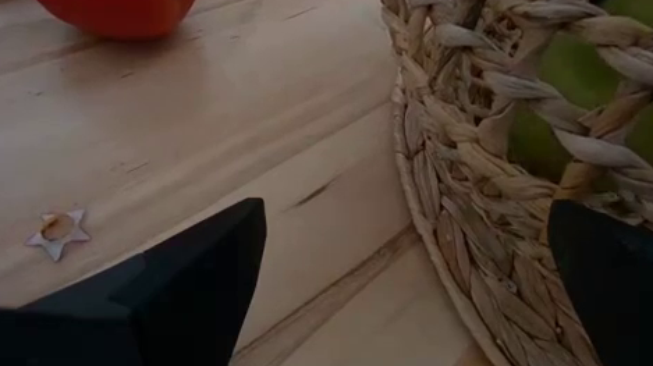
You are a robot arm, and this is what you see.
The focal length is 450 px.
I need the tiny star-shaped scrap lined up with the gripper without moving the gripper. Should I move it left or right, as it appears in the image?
Right
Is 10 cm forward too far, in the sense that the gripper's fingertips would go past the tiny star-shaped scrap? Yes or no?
Yes
